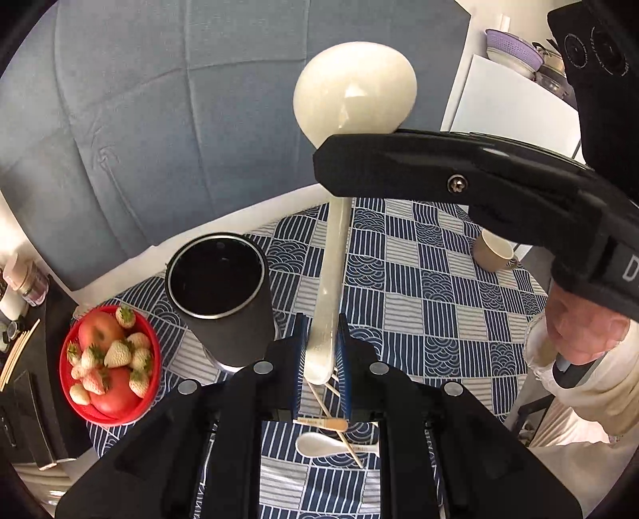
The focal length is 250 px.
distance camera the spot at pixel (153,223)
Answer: Somewhere near 38.2 cm.
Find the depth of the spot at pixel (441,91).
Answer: It's about 57.0 cm away.
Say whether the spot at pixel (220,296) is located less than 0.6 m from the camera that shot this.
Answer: yes
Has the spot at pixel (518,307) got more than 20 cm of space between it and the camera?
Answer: yes
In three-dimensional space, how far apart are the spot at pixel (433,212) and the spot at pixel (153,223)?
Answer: I'd say 64.9 cm.
